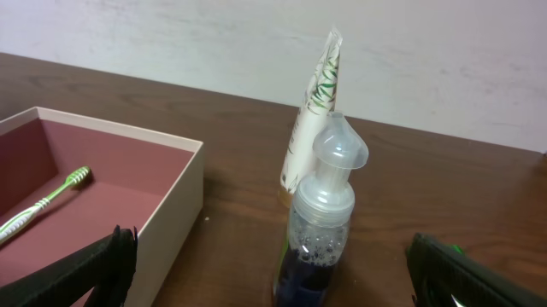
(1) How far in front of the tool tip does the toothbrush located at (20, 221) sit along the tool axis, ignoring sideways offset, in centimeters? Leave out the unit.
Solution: 13.3
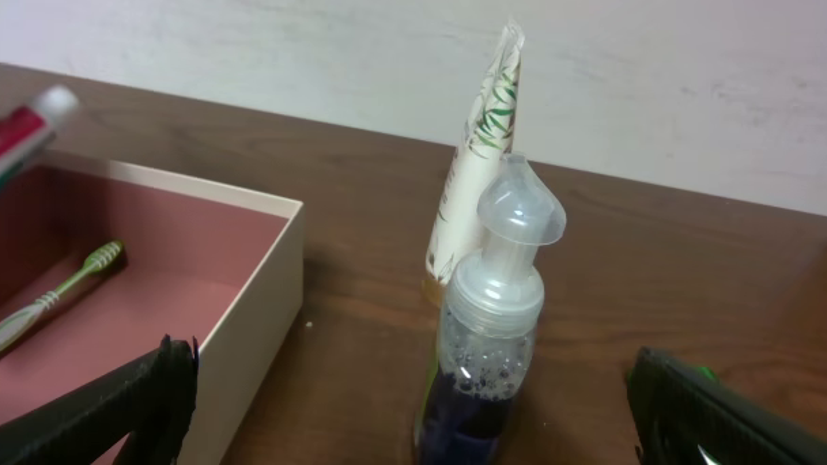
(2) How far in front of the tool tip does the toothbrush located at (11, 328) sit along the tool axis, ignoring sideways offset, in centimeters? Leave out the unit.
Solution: 13.4
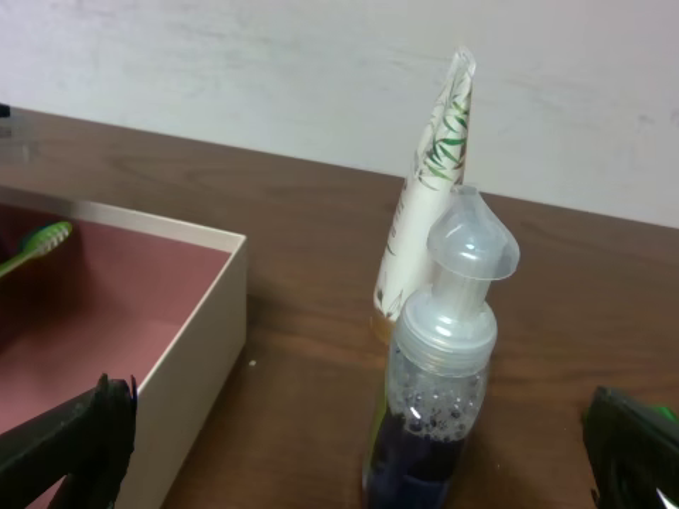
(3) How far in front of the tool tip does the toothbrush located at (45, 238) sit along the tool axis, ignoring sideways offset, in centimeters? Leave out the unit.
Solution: 19.2
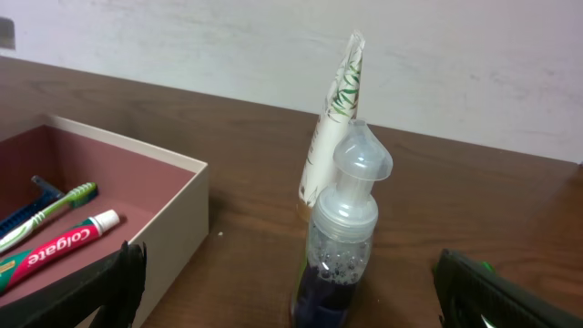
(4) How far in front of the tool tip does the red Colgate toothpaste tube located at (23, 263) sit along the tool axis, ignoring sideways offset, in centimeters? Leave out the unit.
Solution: 10.8
